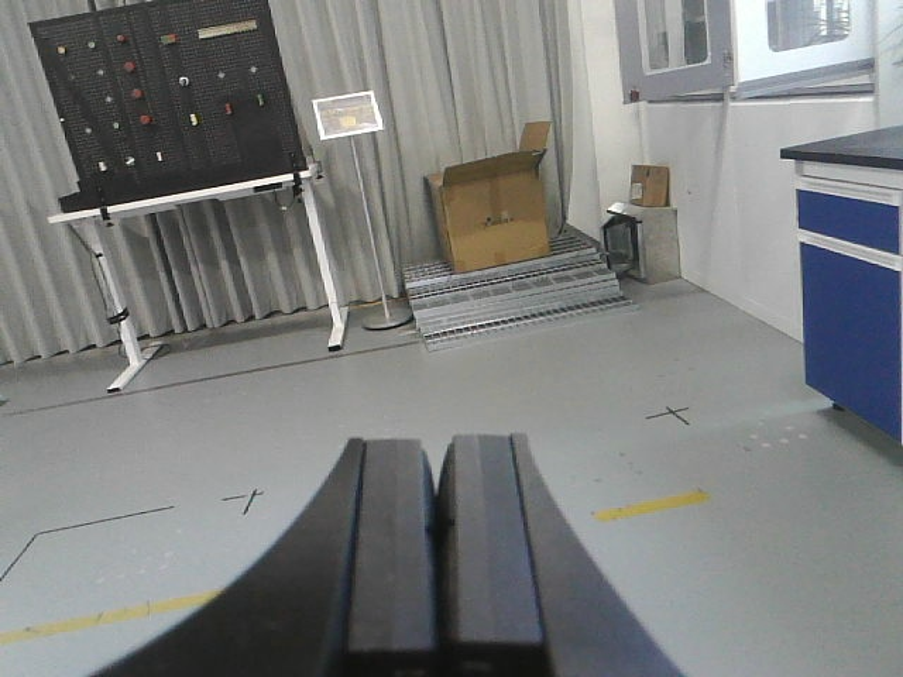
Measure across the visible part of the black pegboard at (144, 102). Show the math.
True size ≈ 97.9 cm
Endpoints: (58, 118), (284, 77)
Size in the image = sqrt((284 - 58)^2 + (118 - 77)^2) = 230 px
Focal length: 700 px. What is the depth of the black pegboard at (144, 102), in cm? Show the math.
Depth = focal length * true size / size in the image = 700 * 97.9 / 230 = 298.0 cm
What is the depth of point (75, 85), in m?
2.971
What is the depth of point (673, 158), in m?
3.322
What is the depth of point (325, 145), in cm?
376.2
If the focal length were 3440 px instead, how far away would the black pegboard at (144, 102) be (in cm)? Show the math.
Depth = focal length * true size / size in the image = 3440 * 97.9 / 230 = 1464.2 cm
